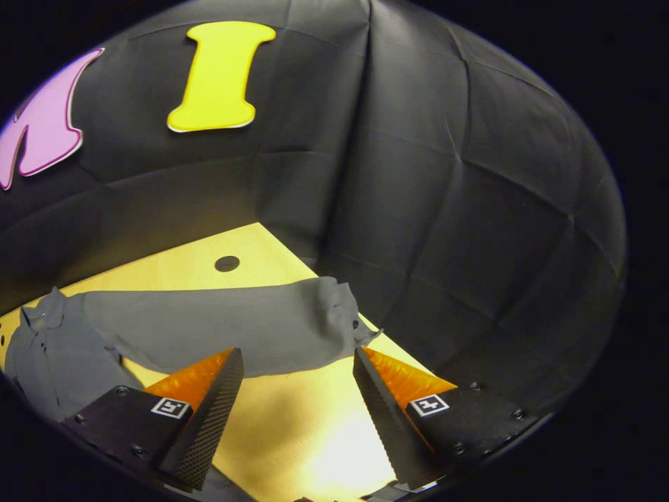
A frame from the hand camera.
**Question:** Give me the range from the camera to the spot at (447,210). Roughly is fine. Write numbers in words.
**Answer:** fifty centimetres

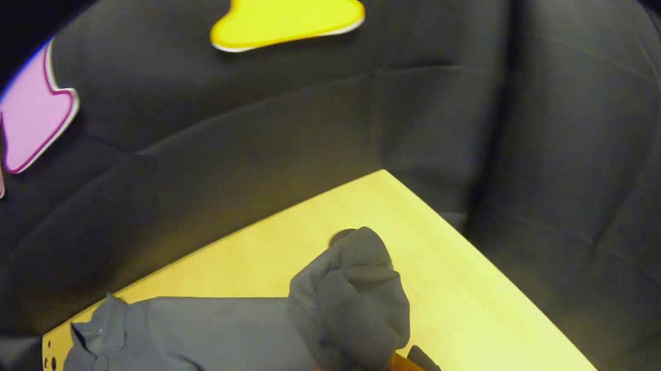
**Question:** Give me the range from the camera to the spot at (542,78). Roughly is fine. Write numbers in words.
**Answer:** twenty-eight centimetres

